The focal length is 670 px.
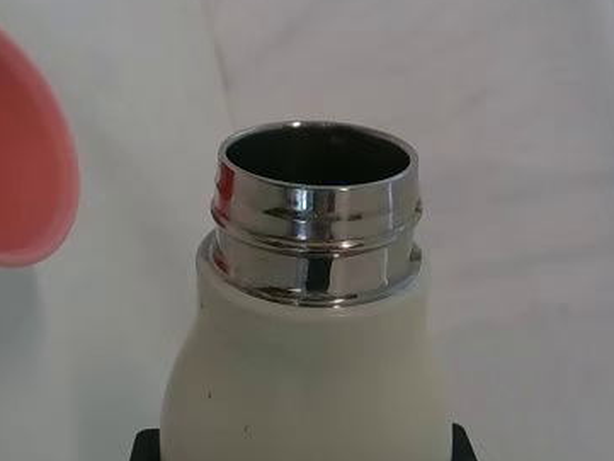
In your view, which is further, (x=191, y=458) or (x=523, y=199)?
(x=523, y=199)

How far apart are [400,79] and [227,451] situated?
41.6 centimetres

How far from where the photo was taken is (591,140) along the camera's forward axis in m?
0.46

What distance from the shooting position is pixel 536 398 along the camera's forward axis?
0.47m

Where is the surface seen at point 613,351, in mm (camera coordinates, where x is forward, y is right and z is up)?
(455, 204, -81)

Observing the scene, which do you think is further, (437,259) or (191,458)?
(437,259)

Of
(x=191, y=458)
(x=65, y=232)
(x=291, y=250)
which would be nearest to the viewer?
(x=291, y=250)

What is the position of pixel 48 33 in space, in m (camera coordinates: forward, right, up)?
(0.341, -0.135, 0.103)

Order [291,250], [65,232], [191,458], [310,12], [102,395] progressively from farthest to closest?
[310,12]
[102,395]
[65,232]
[191,458]
[291,250]

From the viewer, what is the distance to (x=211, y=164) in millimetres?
492

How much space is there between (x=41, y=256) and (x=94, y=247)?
166mm

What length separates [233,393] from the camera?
0.425 feet

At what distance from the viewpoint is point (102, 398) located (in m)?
0.30

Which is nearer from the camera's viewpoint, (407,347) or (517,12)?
(407,347)

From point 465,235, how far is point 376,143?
36.0cm

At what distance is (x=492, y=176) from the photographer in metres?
0.48

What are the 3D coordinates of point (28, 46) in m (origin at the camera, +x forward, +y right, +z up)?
(0.322, -0.137, 0.090)

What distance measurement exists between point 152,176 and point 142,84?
0.218 feet

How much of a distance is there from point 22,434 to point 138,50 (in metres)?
0.27

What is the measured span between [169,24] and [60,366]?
30.1 cm

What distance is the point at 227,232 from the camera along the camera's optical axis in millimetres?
125

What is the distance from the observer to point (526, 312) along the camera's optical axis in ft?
1.55

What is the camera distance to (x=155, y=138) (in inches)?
16.58
